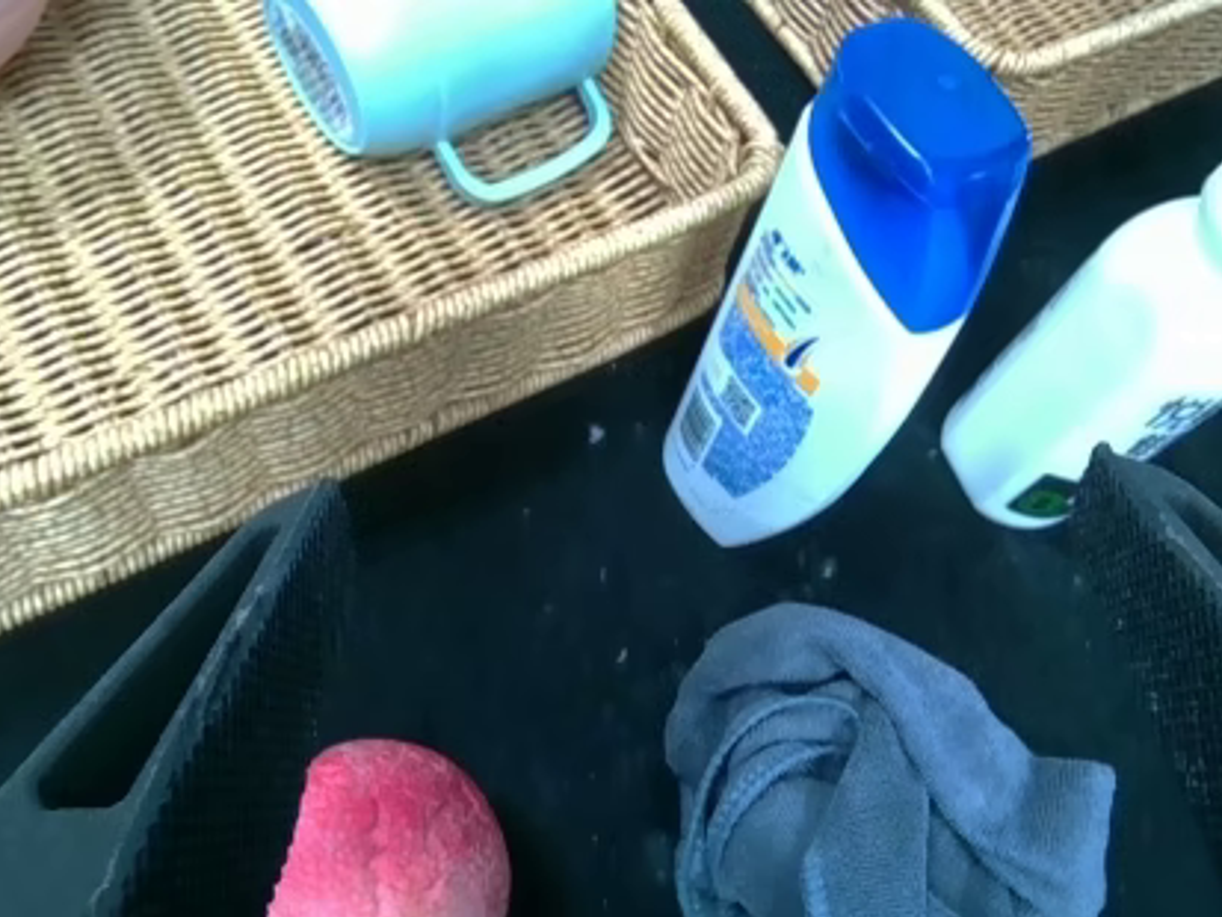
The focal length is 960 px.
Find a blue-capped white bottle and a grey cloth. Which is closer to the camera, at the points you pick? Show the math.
Blue-capped white bottle: pixel (886, 211), depth ≈ 19.0 cm
Grey cloth: pixel (895, 844), depth ≈ 22.4 cm
Depths: 19.0 < 22.4
Answer: blue-capped white bottle
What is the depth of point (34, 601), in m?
0.263
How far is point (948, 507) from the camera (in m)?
0.343
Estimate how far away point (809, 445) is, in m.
0.249
